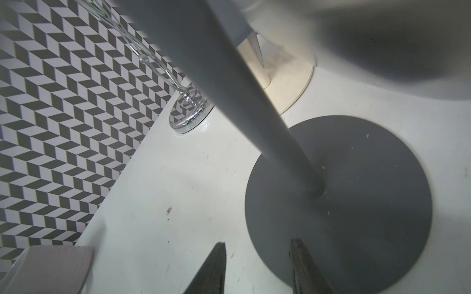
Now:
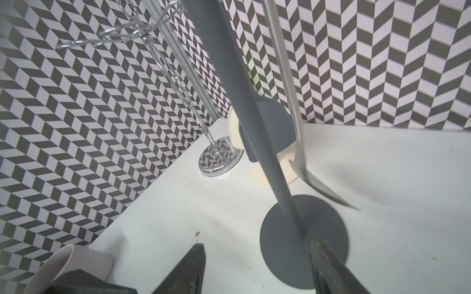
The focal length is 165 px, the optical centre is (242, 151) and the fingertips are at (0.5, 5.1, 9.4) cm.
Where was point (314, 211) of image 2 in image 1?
[338, 140]
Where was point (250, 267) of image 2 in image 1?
[233, 254]
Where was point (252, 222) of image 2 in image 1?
[235, 183]
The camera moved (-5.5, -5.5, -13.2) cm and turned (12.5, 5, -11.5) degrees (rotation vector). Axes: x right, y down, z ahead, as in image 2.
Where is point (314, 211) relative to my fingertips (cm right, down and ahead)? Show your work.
In image 1: (338, 140)
Lens distortion: small, but non-square pixels can throw off triangulation
Depth by eye: about 28.7 cm
Right of the camera: about 12.5 cm
Down from the camera: about 9.7 cm
From the fingertips = (right, down, depth) - fingertips = (12.5, 9.7, 28.7) - (0.5, 5.1, 9.4) = (12.0, 4.6, 19.3) cm
Would closing now pinch that exact spot? no
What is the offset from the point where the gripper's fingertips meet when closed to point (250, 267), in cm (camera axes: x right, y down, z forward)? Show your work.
In image 1: (233, 254)
Lens distortion: small
Corrected for the turn = (233, 254) rotated by (-12.5, -5, 11.5) degrees = (187, 308)
Parallax in x = 187 - 250 = -63 px
Pixels from centre = 187 - 242 = -55 px
Depth = (focal length * move right - pixels from centre * move ahead) / parallax = (165 * (-5.5) - (-55) * (-13.2)) / (-63) = (-907.5 - 726) / (-63) = -1633.5 / (-63) = 25.9 cm
Right of the camera: about 1.2 cm
Down from the camera: about 16.9 cm
From the fingertips = (right, down, depth) - fingertips = (1.2, 16.9, 25.9) - (0.5, 5.1, 9.4) = (0.7, 11.8, 16.5) cm
Would closing now pinch that exact spot? no
